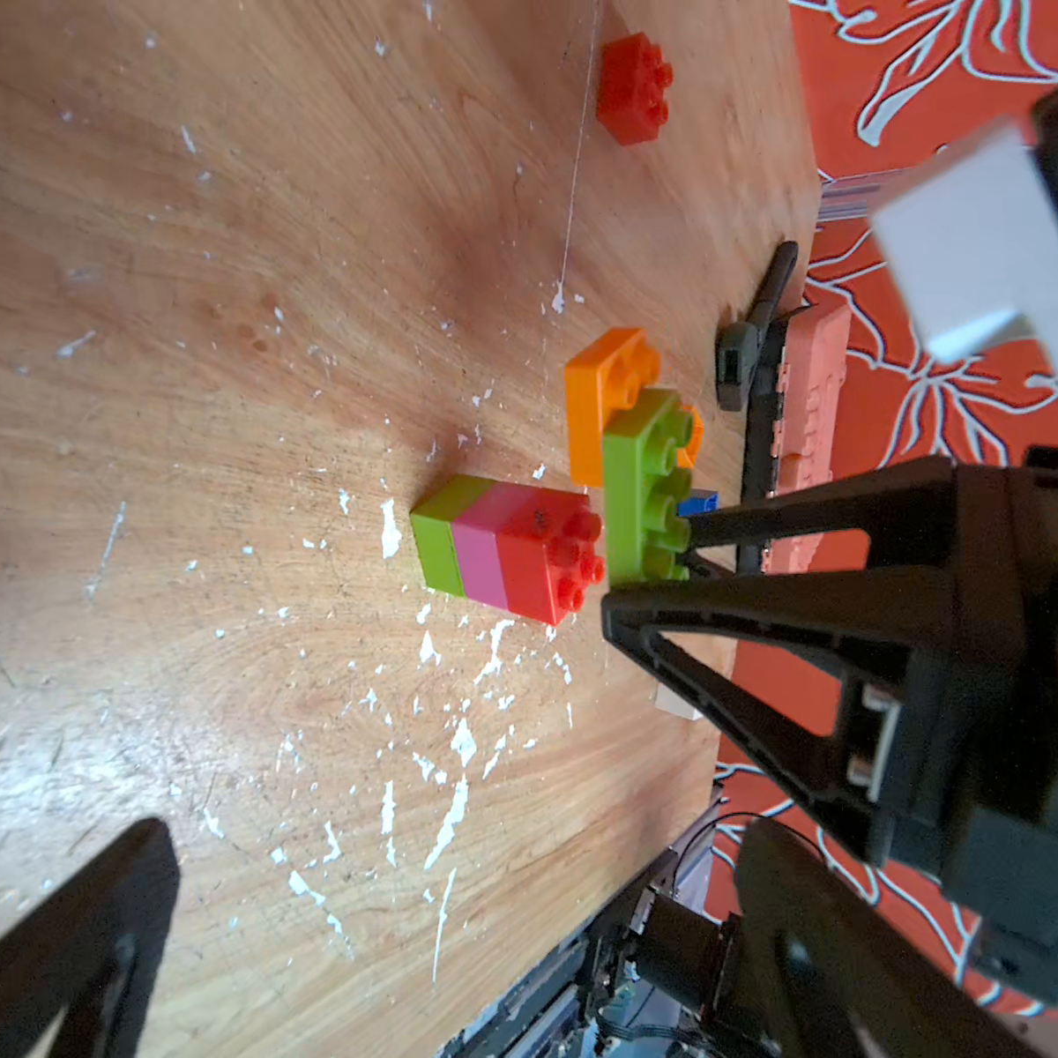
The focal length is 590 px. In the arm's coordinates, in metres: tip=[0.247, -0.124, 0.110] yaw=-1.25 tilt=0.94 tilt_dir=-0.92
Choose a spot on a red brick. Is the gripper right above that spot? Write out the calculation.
Red brick: at (633, 87)
Where the gripper would land: (158, 673)
Gap right in the picture ≈ 0.228 m
Gap up in the picture ≈ 0.193 m
Picture right, in the arm's axes = (cos(yaw), sin(yaw)) = (cos(-1.25), sin(-1.25)) = (0.315, -0.949)
Picture up, in the arm's axes = (-sin(yaw), cos(yaw)) = (0.949, 0.315)
Move = gap right × picture right + gap up × picture up = 0.228 × (0.315, -0.949) + 0.193 × (0.949, 0.315) = (0.255, -0.156) m
New position = tip + move = (0.247, -0.124) + (0.255, -0.156) = (0.502, -0.280) m
Distance to move = √(0.255² + (-0.156)²) = 0.299 m
Lined up (within 0.02 m)? 0.299 ≥ 0.02, so no
